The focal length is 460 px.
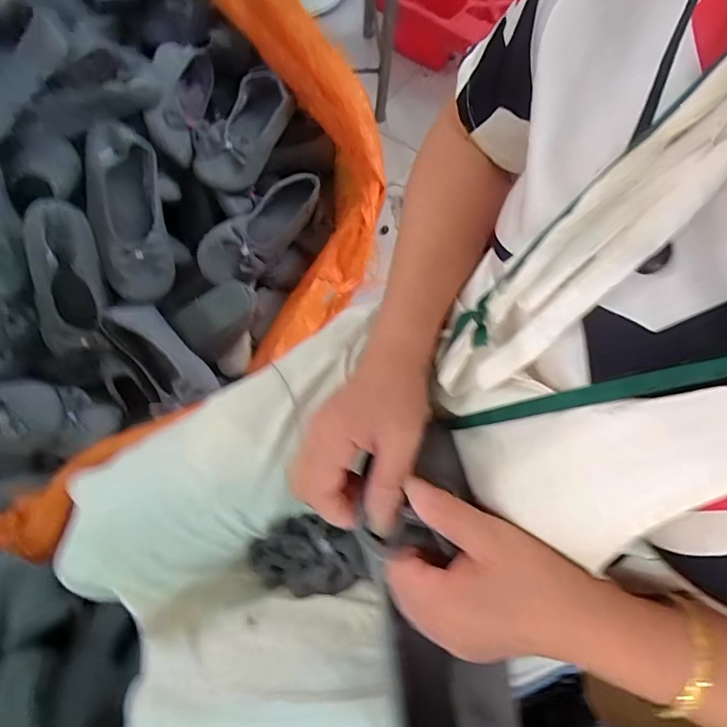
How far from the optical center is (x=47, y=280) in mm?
599

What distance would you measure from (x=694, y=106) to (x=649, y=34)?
45 millimetres

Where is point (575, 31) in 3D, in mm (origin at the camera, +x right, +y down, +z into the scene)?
(86, -135, 185)

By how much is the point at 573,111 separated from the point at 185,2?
35.10 inches

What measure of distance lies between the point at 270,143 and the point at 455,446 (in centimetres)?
63.9

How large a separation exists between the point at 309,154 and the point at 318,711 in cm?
79.9

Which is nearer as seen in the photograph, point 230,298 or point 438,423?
point 438,423

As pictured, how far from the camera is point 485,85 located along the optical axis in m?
0.297

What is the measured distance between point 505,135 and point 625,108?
120 mm

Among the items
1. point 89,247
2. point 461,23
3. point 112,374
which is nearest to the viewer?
point 89,247

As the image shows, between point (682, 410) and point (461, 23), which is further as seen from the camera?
point (461, 23)

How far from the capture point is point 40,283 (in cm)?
60.1

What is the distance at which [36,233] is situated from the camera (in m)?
0.567

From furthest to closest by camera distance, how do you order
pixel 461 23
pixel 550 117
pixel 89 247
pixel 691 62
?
1. pixel 461 23
2. pixel 89 247
3. pixel 550 117
4. pixel 691 62

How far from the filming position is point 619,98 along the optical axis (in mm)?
190

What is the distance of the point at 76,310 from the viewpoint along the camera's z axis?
0.626m

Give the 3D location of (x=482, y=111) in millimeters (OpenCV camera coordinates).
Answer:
(79, -166, 301)

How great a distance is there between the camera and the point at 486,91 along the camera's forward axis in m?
0.297

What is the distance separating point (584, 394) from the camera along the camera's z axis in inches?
8.41

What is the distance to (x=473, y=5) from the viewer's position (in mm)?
1084

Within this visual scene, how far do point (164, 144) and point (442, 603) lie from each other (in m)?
0.729

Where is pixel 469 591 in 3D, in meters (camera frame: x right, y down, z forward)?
(0.057, 0.121, 0.243)

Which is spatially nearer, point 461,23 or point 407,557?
point 407,557
